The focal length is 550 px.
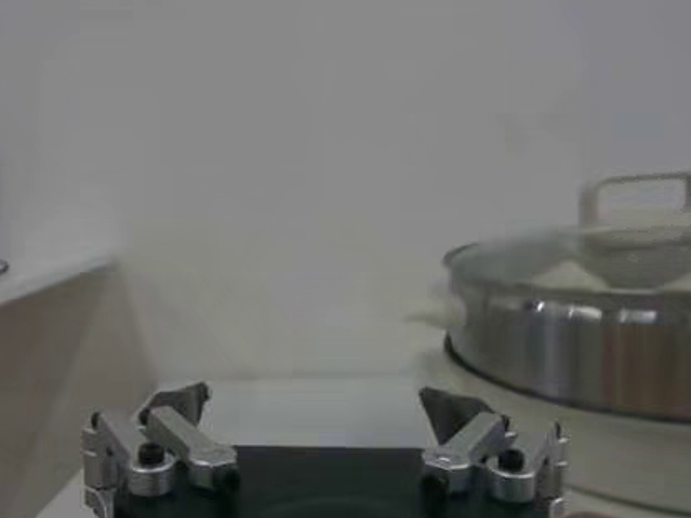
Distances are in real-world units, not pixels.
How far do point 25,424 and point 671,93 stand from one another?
1.070 meters

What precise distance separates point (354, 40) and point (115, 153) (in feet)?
1.278

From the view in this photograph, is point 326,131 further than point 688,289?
Yes

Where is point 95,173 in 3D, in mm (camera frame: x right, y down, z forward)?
(-386, -132, 809)

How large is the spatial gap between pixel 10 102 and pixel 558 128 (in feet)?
2.635

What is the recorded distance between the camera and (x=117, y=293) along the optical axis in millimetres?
834

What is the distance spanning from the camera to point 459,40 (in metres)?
0.726

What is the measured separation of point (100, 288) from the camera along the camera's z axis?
835 mm

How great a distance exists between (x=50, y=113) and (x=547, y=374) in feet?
2.594

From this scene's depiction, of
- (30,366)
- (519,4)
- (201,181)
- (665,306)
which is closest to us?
(665,306)

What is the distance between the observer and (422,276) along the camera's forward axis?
30.83 inches

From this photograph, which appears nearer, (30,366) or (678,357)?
(678,357)

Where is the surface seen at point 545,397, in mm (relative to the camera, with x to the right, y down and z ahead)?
(124, 87, 353)

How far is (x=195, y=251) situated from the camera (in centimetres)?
81.1

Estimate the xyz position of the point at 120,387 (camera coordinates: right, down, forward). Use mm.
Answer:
(-366, 209, 854)

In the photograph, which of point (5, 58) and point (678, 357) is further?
point (5, 58)

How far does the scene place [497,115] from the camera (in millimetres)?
737

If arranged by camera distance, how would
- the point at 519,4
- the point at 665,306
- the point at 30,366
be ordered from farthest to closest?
the point at 30,366 → the point at 519,4 → the point at 665,306

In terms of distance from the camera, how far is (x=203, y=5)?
29.64 inches

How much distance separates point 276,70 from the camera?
757 mm

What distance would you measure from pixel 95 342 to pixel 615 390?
76.6 cm

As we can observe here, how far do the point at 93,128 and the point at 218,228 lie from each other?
246 millimetres

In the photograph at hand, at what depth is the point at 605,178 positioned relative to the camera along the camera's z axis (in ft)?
2.407
